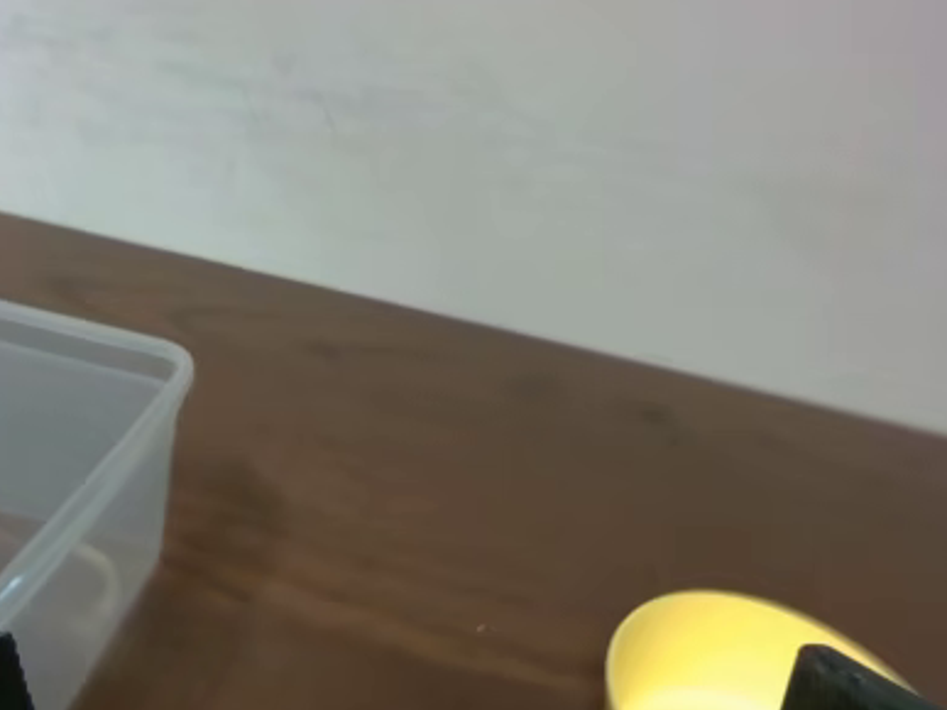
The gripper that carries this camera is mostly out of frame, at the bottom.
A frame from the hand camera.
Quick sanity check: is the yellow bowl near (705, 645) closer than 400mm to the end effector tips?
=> yes
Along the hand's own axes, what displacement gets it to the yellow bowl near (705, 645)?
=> right by 124mm; down by 145mm; forward by 179mm
